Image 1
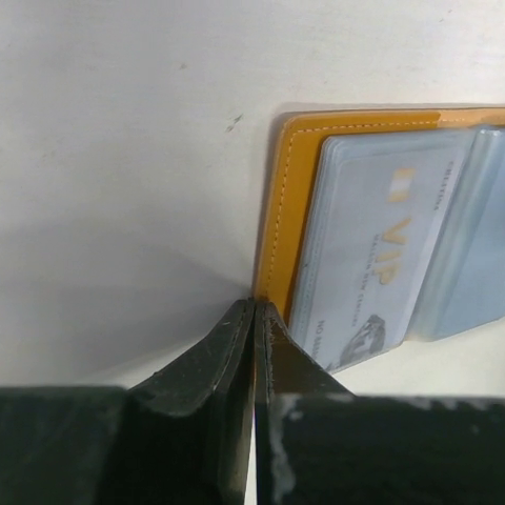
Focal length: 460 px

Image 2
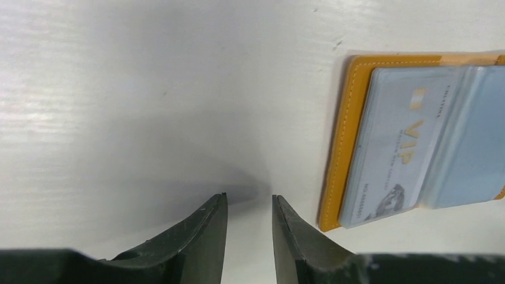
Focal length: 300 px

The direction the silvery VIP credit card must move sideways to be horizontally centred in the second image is left.
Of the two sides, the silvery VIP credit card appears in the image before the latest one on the right.
